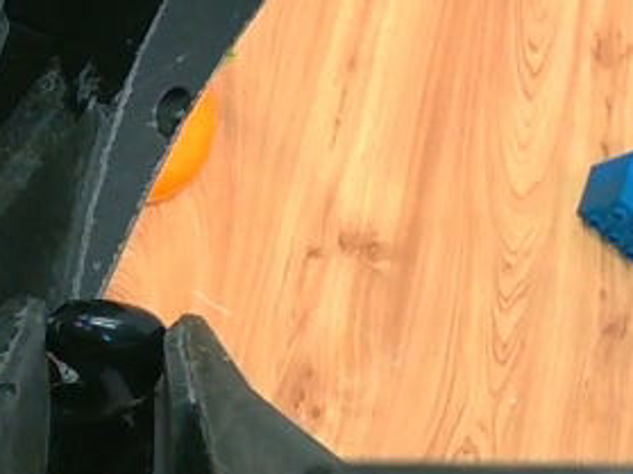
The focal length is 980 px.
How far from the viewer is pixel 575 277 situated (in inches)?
23.42

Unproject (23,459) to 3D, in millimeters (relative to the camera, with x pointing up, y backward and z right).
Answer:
(-28, -118, -37)

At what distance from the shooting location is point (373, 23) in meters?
0.553

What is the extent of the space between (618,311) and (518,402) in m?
0.103

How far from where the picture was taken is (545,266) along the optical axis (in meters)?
0.582

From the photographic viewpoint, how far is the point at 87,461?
0.140 meters

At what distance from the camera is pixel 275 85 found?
1.650ft

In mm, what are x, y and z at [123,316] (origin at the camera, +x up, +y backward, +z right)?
(-11, -137, -28)

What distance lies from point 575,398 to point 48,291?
0.452m

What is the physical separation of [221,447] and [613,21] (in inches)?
25.34

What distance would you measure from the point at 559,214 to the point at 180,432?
0.524 meters

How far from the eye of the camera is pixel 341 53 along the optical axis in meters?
0.535

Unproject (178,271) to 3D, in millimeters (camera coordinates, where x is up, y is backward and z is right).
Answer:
(-16, -443, -65)

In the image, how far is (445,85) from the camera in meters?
0.575

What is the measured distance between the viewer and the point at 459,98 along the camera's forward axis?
57.8 centimetres

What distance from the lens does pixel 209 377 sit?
111 millimetres

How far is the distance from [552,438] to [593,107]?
0.704 feet
